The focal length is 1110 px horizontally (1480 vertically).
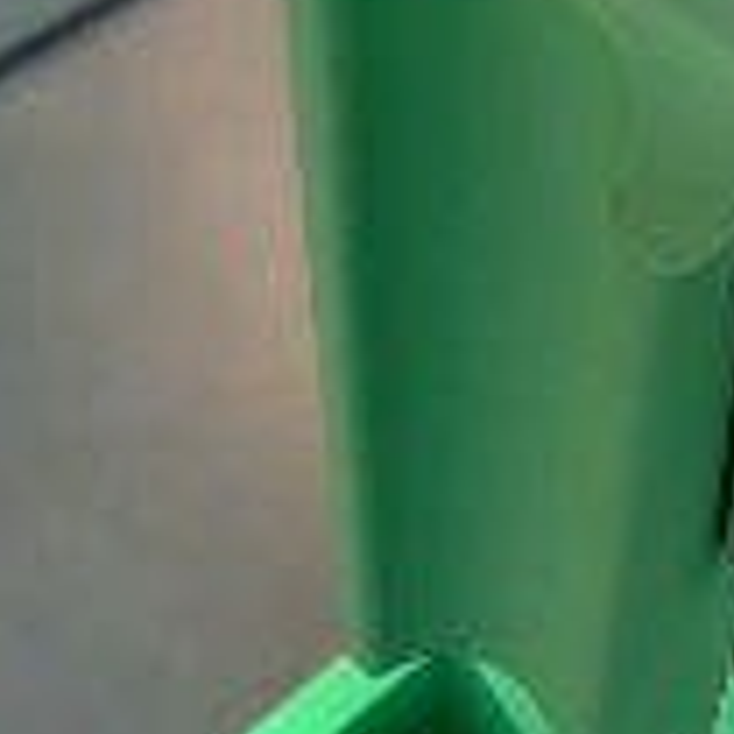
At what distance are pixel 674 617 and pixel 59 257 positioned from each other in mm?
312

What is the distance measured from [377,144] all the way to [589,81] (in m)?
0.027

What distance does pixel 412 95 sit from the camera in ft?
0.446

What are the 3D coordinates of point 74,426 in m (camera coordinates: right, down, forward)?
(-0.092, 0.016, 0.368)

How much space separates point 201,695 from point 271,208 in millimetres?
150

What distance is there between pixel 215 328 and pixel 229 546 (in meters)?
0.069

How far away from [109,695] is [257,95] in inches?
7.80

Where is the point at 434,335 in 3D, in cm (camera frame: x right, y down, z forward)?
(0.9, -0.3, 15.2)

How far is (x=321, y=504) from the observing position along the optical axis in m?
0.348

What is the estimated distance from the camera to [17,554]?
344 millimetres

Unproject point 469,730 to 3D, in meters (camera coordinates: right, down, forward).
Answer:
(0.026, 0.071, 0.279)

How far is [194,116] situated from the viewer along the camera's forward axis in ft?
1.448

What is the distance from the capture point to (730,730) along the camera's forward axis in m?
0.247

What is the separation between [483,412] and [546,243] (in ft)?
0.081

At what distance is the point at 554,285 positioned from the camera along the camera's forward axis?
0.459 feet

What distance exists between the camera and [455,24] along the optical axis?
13.2 centimetres

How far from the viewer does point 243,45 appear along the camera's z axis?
0.462 meters

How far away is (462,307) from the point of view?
14.9 cm
